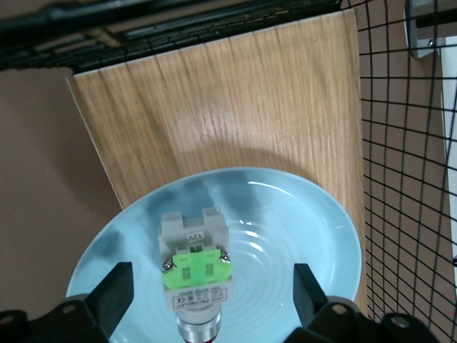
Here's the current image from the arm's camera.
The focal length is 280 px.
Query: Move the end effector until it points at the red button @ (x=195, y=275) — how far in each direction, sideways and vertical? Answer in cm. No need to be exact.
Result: Left 1 cm and up 1 cm
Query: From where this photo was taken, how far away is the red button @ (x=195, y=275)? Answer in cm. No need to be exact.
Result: ~14 cm
